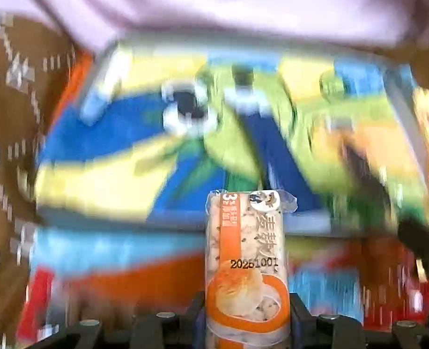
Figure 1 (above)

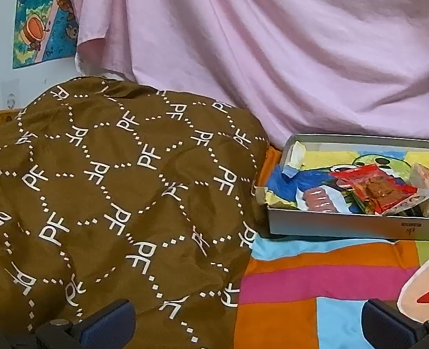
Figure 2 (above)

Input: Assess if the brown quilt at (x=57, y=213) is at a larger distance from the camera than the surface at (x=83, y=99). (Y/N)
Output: N
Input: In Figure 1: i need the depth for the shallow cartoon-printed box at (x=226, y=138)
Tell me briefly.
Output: Depth: 33.1 cm.
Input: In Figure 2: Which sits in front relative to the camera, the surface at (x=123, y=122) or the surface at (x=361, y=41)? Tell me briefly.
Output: The surface at (x=123, y=122), it seems.
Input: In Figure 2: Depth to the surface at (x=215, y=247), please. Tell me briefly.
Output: Roughly 37.3 cm.
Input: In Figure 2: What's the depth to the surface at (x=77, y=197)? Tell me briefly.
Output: Roughly 36.6 cm.
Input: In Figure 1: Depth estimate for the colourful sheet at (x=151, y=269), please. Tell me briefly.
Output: Depth: 25.5 cm.
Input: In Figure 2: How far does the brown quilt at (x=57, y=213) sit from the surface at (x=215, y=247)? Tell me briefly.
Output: Just about 17.3 cm.
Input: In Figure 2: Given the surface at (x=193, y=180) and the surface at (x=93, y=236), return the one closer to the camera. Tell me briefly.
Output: The surface at (x=93, y=236) is closer to the camera.
